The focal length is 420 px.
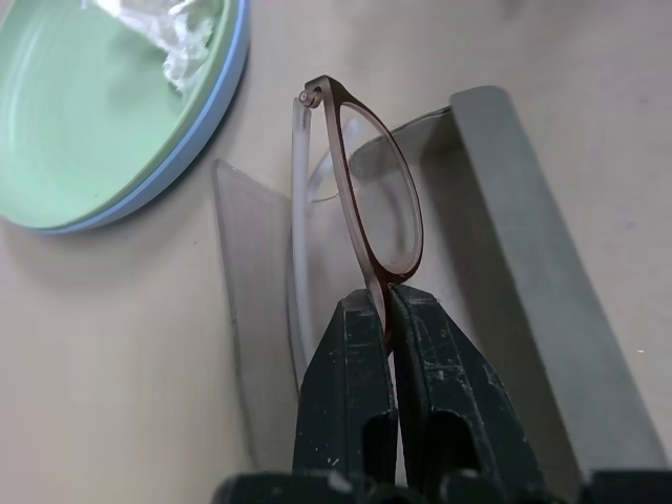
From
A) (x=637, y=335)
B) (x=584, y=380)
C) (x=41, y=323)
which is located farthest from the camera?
(x=41, y=323)

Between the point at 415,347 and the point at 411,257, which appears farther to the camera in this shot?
the point at 411,257

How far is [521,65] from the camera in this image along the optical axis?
149 mm

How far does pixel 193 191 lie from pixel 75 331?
0.095 metres

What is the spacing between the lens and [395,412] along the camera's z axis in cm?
6.3

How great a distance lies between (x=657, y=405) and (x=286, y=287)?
0.126 meters

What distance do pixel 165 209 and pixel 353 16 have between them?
0.404 feet

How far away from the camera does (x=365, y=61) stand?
6.80 inches

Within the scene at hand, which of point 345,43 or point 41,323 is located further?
point 41,323

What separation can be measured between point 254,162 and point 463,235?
3.78 inches

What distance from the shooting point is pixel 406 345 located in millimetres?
76

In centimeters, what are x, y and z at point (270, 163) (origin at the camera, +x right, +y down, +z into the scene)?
(-2.9, -4.0, 18.0)

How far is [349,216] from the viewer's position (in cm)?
10.0

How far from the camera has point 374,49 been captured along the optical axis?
17.2cm

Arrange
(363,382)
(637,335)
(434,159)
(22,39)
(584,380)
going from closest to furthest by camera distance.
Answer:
(363,382), (584,380), (637,335), (434,159), (22,39)

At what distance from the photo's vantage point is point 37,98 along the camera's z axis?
25.3 centimetres

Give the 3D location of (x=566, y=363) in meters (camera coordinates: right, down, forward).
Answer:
(0.057, 0.027, 0.102)

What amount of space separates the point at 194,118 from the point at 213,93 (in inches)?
0.52

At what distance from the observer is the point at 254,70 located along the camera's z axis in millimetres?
193

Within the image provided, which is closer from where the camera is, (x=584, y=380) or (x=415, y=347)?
(x=415, y=347)

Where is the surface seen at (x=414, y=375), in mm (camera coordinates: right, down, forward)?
(13, 20, 70)

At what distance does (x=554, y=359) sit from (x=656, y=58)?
0.108 metres

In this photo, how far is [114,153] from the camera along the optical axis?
213mm
